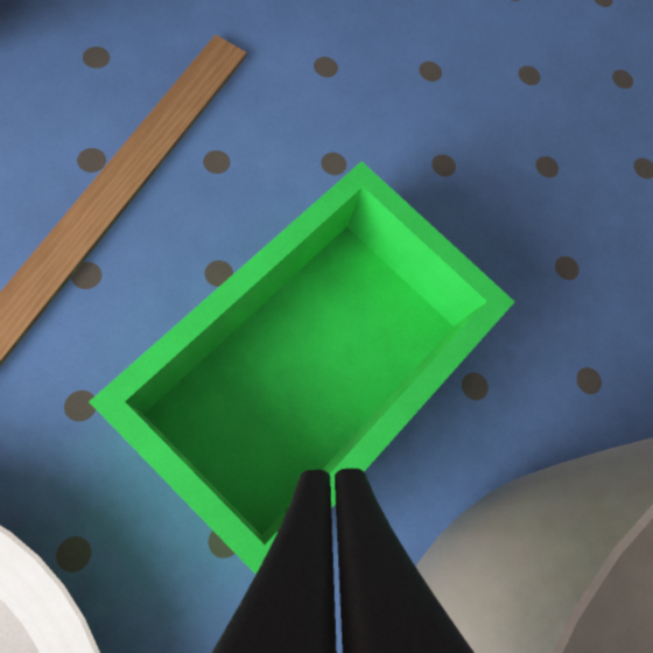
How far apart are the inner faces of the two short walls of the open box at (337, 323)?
11.1 cm
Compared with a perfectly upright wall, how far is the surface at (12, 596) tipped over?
52°
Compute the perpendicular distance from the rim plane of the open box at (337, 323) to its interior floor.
3.3 cm
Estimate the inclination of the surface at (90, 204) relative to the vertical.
90°
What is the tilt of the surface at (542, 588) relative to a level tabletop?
88°
